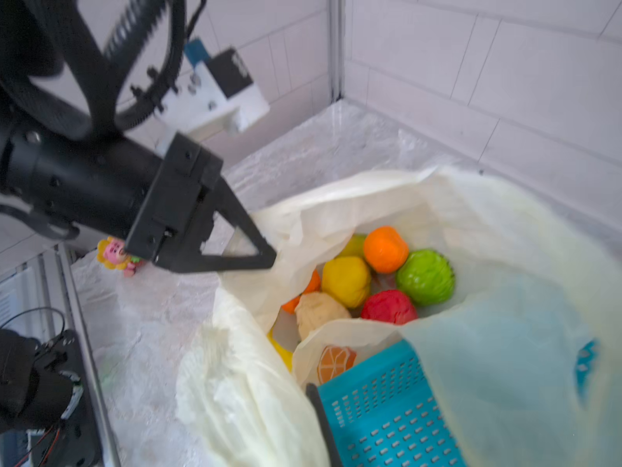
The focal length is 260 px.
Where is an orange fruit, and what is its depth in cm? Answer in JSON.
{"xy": [385, 248], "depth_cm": 26.4}
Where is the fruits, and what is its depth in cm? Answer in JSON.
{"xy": [388, 308], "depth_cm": 24.8}
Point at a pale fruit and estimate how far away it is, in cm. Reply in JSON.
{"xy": [320, 313], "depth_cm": 25.2}
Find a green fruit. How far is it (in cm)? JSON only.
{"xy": [425, 276], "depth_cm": 25.7}
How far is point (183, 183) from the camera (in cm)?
14.7
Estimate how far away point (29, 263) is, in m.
0.511
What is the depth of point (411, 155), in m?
0.541
